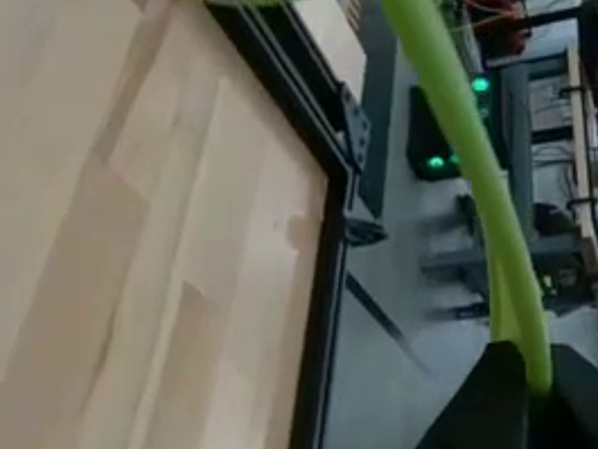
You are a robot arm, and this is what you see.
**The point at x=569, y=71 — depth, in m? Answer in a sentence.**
The depth of the point at x=569, y=71 is 3.762 meters.

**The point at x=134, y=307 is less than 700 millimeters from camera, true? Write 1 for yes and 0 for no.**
1

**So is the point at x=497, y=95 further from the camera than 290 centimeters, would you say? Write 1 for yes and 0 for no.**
1

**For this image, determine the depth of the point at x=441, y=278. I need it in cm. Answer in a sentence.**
The point at x=441, y=278 appears at a camera distance of 380.5 centimeters.

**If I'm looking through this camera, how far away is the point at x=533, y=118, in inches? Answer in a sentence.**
From the lens, the point at x=533, y=118 is about 149.6 inches away.

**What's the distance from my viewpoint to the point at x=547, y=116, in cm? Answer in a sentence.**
From the viewpoint of this photo, the point at x=547, y=116 is 378.5 centimeters away.

